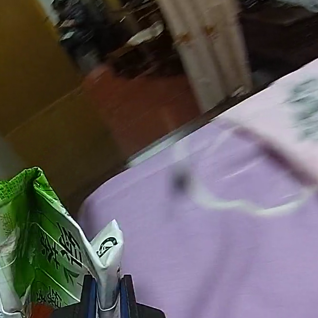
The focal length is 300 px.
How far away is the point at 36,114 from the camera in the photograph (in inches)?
57.67

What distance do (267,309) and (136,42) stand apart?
3.11 m

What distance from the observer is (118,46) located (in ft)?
11.03

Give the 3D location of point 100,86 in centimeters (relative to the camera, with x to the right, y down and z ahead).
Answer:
(-61.9, -81.2, 313.6)

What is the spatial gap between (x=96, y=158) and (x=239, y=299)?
63.96 inches

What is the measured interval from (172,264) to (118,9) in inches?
145.08

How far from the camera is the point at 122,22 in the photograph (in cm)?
322.9

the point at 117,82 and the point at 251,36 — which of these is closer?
the point at 251,36

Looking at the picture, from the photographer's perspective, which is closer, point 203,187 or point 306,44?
point 203,187

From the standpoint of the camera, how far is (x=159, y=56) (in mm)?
3017

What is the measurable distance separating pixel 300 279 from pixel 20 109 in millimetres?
1526

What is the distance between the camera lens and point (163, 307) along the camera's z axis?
0.18 m

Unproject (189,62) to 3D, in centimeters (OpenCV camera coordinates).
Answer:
(20.3, -60.2, 176.1)

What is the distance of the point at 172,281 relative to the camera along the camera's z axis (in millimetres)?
189

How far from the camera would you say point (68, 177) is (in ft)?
5.58

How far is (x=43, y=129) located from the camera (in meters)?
1.52

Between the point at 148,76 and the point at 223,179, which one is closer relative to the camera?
the point at 223,179

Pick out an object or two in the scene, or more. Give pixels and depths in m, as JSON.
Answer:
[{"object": "crushed green-and-white carton", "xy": [30, 253], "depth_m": 0.126}, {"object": "purple sheet", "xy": [298, 267], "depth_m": 0.173}]
